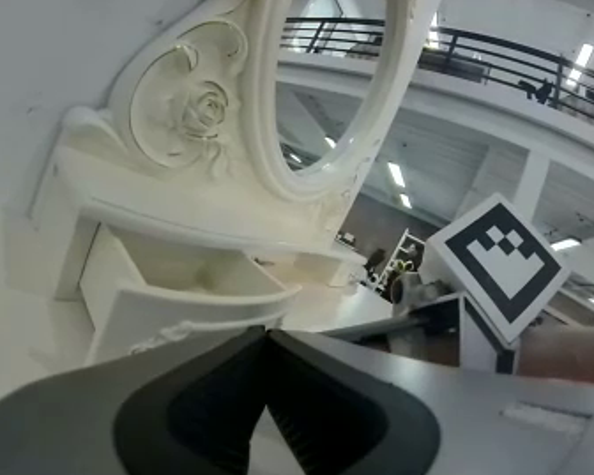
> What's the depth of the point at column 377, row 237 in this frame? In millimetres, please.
6092 millimetres.
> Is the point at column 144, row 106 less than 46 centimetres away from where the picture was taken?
Yes.
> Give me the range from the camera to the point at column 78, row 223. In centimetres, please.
13.8 centimetres.
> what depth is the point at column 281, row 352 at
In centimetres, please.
9.6 centimetres.
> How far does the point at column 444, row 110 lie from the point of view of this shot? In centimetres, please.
250.6 centimetres.
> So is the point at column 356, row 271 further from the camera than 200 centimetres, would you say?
No.
